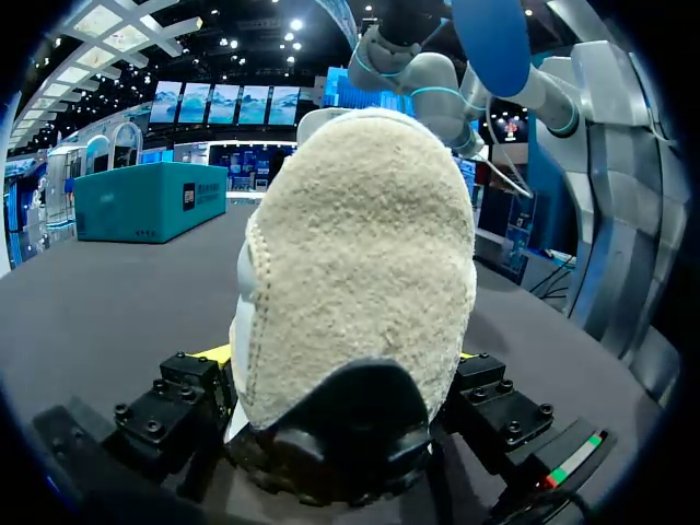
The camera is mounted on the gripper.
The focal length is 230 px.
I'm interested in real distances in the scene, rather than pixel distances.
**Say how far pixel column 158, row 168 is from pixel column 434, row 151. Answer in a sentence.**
distance from pixel column 158, row 168 to pixel column 434, row 151 is roughly 402mm

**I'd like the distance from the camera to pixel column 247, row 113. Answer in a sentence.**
Looking through the camera, pixel column 247, row 113 is about 4204mm away.

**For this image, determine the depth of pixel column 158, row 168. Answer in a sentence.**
The camera's distance to pixel column 158, row 168 comes out to 261mm.

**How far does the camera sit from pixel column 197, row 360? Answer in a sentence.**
The camera depth at pixel column 197, row 360 is 65mm.

